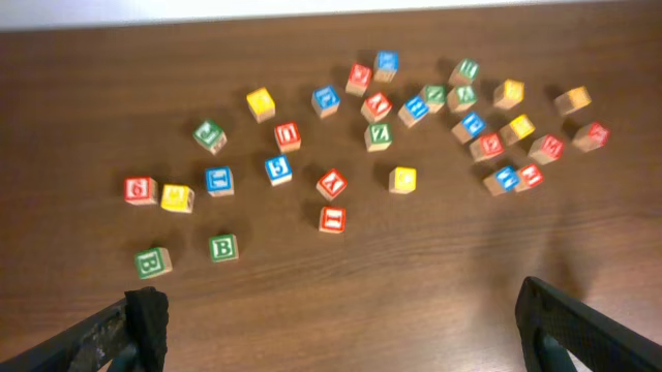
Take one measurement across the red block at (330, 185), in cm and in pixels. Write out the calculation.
Physical size ≈ 3.7 cm
Edges: (322, 194), (341, 175)
Size in pixels = √((341 - 322)² + (194 - 175)²) = 27 px
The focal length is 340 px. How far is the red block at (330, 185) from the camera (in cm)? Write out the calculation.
Depth = focal length · physical size / size in pixels = 340 · 3.7 / 27 = 46.6 cm
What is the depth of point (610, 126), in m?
0.585
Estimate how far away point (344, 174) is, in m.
0.499
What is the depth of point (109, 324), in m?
0.072
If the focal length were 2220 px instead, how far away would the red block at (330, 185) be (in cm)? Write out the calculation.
Depth = focal length · physical size / size in pixels = 2220 · 3.7 / 27 = 304.2 cm
